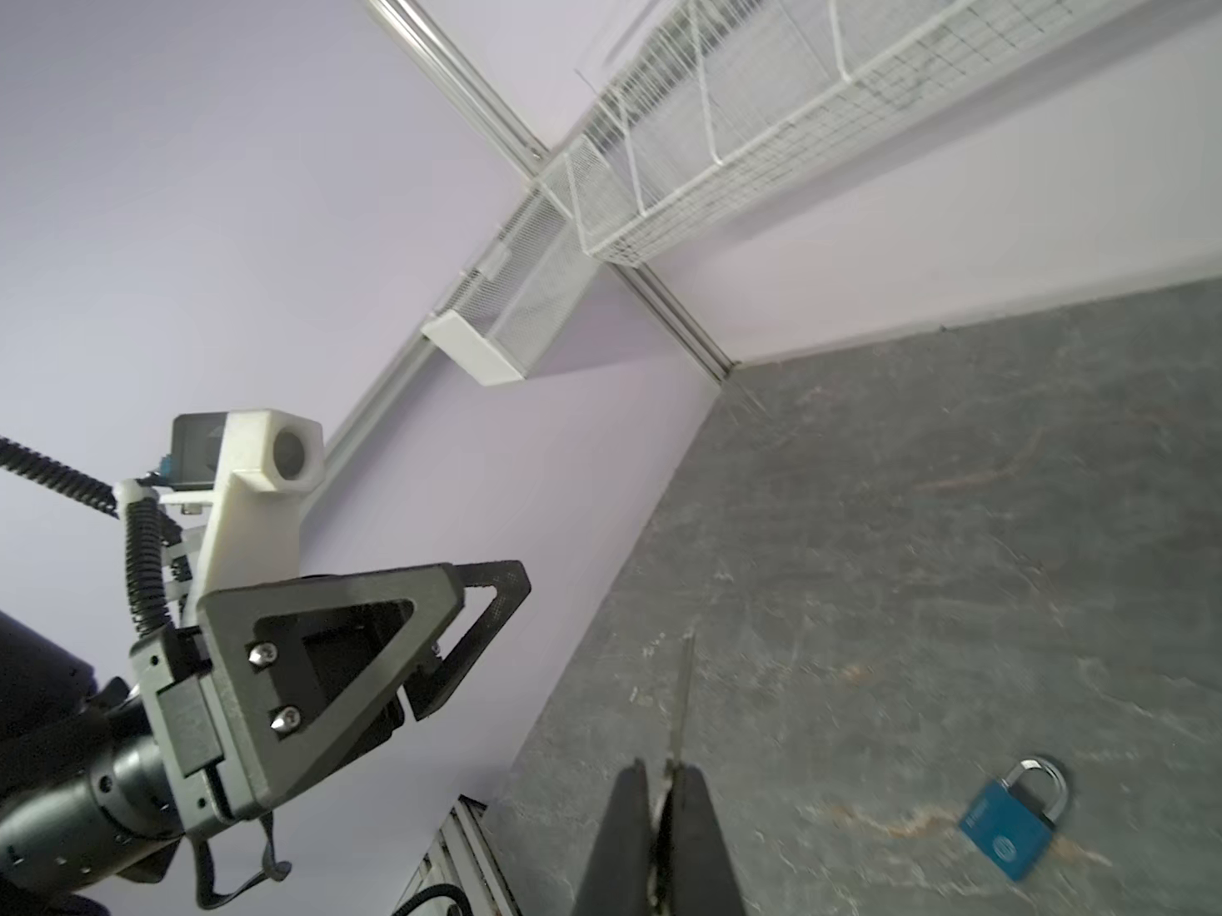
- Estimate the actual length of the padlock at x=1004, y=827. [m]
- roughly 0.065 m
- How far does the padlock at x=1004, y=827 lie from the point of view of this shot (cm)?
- roughly 32.5 cm
